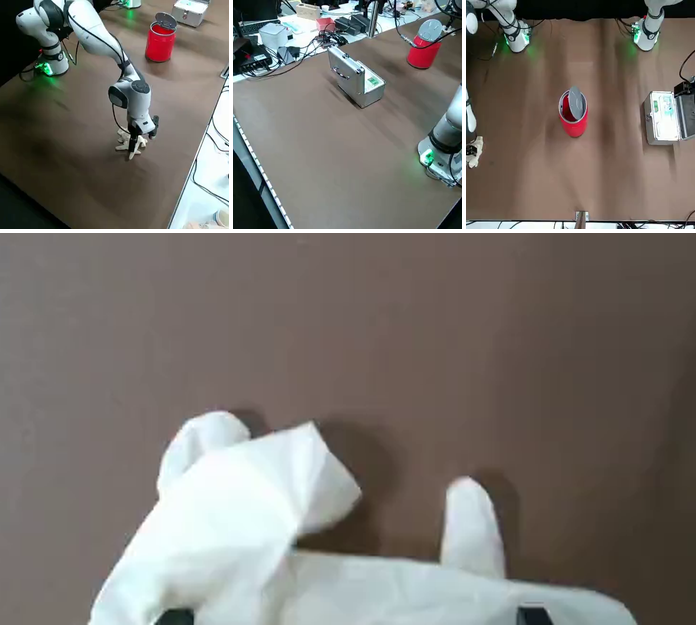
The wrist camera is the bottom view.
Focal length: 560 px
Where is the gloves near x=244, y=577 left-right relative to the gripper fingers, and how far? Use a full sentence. The horizontal offset in the image from the tool tip to the gloves near x=244, y=577 is 2.6 cm left.
